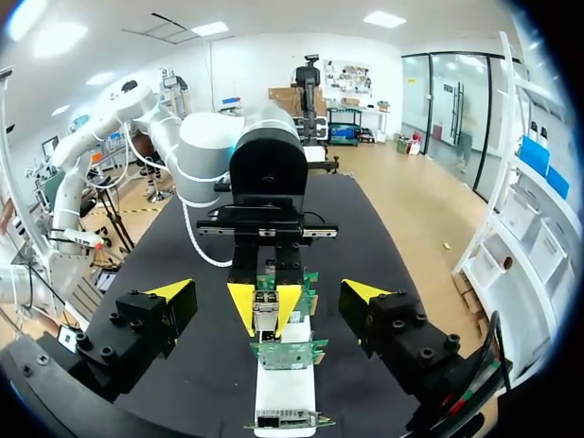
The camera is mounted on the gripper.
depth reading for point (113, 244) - 147 cm
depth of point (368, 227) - 48 cm
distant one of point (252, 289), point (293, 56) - point (293, 56)
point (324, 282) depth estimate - 36 cm
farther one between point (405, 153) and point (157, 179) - point (405, 153)
